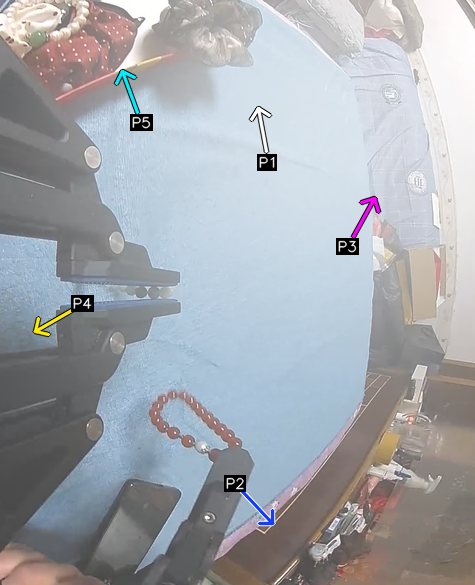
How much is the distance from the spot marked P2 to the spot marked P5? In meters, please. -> 0.803 metres
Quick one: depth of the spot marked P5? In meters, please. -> 0.139 metres
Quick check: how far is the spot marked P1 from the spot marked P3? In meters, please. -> 1.280 metres
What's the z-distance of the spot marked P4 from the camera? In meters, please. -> 0.144 metres
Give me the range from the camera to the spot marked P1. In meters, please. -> 0.273 metres
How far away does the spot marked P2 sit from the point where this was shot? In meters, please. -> 0.483 metres
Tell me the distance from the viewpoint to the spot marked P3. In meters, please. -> 1.298 metres
